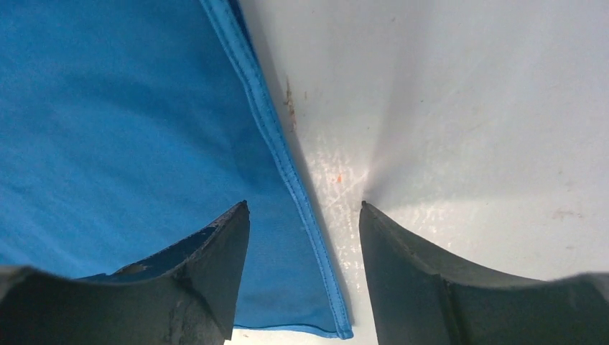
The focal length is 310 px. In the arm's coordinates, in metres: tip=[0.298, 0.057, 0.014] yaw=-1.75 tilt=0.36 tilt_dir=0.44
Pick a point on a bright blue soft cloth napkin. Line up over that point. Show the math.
Bright blue soft cloth napkin: pixel (142, 143)
Where the gripper would land: (306, 201)
Offset right in the picture ≈ -0.085 m
Offset up in the picture ≈ 0.023 m
Picture right, in the arm's axes = (cos(yaw), sin(yaw)) = (cos(-1.75), sin(-1.75)) = (-0.178, -0.984)
Picture up, in the arm's axes = (-sin(yaw), cos(yaw)) = (0.984, -0.178)
Move = offset right × picture right + offset up × picture up = -0.085 × (-0.178, -0.984) + 0.023 × (0.984, -0.178) = (0.038, 0.080) m
Goal = tip + move = (0.298, 0.057) + (0.038, 0.080) = (0.336, 0.137) m
Distance to move = √(0.038² + 0.080²) = 0.089 m
Lined up before the move (within 0.02 m)? 0.089 ≥ 0.02, so no
